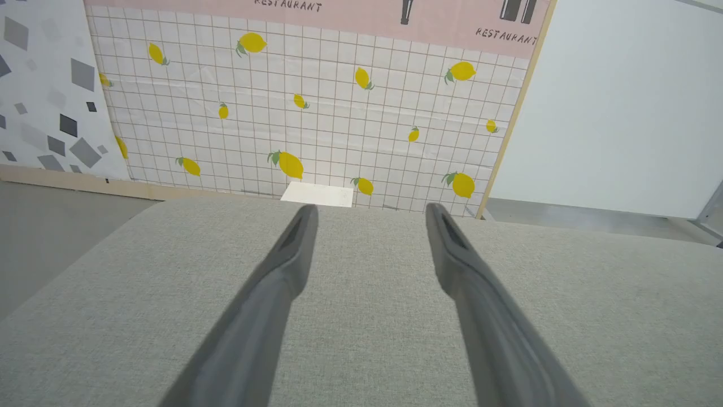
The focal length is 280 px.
At which pixel can you see a lemon-patterned wall panel, and how far away, in cm? [316, 113], 83.2 centimeters
